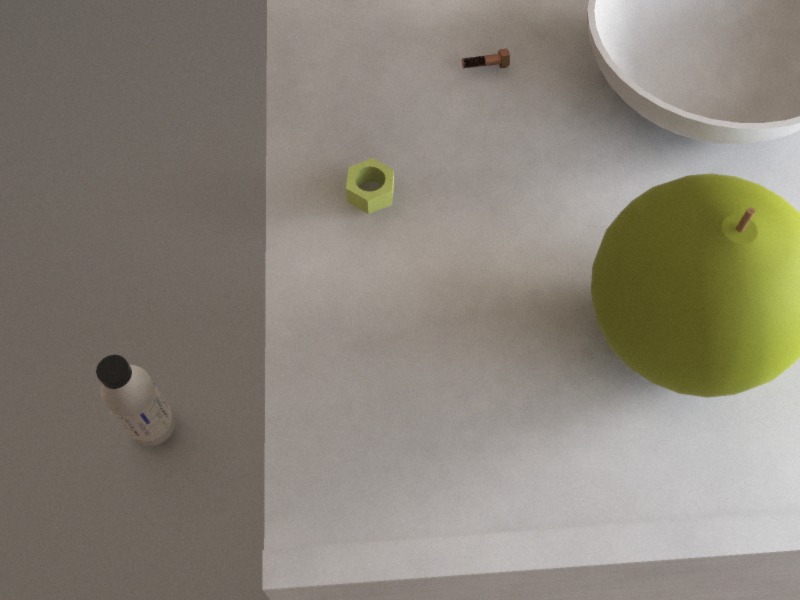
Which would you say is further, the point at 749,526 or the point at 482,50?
the point at 482,50

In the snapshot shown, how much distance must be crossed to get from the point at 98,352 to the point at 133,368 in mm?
169

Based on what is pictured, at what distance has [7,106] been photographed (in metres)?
1.161

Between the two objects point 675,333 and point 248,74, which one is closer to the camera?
point 675,333

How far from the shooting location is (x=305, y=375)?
12.97 inches

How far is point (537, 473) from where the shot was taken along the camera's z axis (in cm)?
31.1

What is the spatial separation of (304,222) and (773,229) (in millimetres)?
183

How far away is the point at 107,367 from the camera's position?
81.2 cm

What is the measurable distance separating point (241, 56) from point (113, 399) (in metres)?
0.578

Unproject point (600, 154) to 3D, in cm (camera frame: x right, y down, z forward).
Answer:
(8.9, -6.4, 38.0)

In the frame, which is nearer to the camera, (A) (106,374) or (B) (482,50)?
(B) (482,50)

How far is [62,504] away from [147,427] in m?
0.125

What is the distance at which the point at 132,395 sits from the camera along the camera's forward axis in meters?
0.832

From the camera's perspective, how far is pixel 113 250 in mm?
1050

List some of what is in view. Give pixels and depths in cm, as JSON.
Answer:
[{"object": "bolt", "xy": [488, 60], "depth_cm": 39.9}, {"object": "nut", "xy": [370, 174], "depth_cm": 36.9}]

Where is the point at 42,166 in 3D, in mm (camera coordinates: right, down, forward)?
(-463, -173, 1112)

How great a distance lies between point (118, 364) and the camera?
814 mm

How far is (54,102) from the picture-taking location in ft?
3.818
